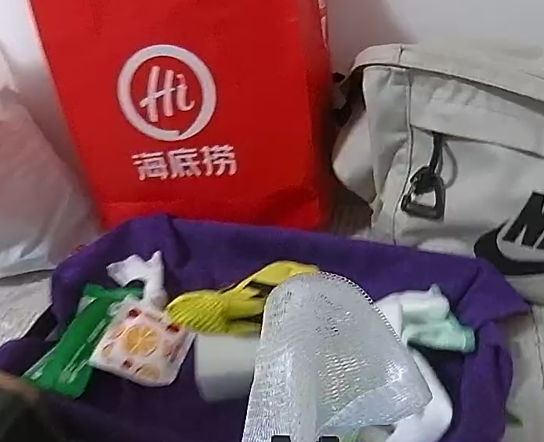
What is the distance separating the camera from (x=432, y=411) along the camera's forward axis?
249 mm

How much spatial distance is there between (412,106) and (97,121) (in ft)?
0.875

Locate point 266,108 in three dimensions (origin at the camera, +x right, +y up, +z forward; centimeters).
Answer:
(-0.5, 8.9, 37.6)

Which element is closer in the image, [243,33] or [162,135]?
[243,33]

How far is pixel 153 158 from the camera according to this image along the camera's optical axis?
1.378 ft

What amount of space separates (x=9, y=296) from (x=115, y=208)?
0.481 ft

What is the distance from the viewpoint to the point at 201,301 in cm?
29.3

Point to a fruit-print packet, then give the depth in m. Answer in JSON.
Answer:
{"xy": [142, 347], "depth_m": 0.328}

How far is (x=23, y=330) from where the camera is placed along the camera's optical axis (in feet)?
1.307

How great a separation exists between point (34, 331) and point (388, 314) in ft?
0.880

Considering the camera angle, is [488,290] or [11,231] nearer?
[488,290]

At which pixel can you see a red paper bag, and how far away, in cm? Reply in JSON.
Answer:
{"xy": [193, 92], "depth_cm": 37.8}

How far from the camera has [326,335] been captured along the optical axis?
0.474 feet

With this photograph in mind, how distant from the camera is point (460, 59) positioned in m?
0.307

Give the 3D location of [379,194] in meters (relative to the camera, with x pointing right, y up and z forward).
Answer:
(0.086, 0.023, 0.386)

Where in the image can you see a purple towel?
[154,414]

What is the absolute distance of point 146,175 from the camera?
43.3 cm

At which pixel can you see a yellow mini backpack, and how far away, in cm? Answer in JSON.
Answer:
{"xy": [240, 296], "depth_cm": 29.0}

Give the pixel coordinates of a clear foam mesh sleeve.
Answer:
(334, 351)

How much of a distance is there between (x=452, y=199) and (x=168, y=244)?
24.2 centimetres

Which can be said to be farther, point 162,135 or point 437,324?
point 162,135

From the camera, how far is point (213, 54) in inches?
14.10
